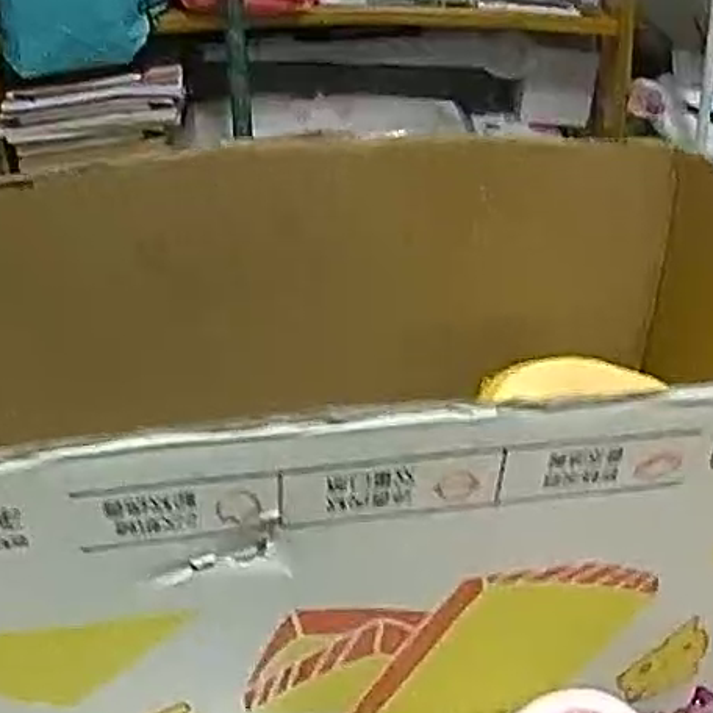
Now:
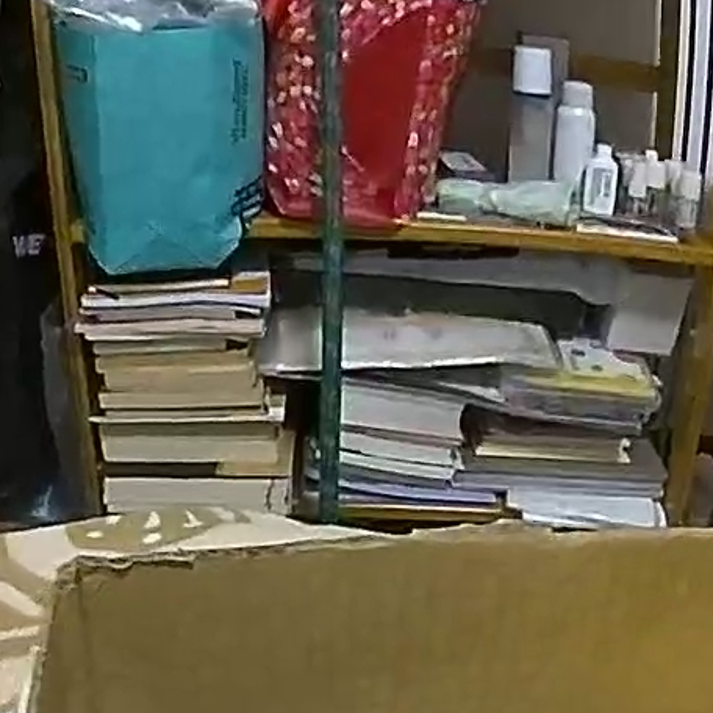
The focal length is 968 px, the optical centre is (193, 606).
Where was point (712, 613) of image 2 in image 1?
[524, 212]
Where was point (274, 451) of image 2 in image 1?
hidden
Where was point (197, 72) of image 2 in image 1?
out of view
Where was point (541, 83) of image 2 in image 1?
out of view
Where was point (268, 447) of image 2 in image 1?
hidden
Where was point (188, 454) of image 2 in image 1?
hidden
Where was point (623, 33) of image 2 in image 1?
out of view
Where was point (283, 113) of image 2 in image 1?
out of view
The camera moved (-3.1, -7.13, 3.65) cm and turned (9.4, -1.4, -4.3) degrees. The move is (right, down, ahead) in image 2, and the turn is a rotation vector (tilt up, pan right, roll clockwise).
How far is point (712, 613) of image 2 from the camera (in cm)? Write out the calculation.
In image 1: (524, 212)
Lens distortion: too large to triangulate
Depth by eye ≈ 24.8 cm
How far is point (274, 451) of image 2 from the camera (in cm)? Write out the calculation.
In image 1: hidden, so can't triangulate
Depth by eye ≈ 102.3 cm
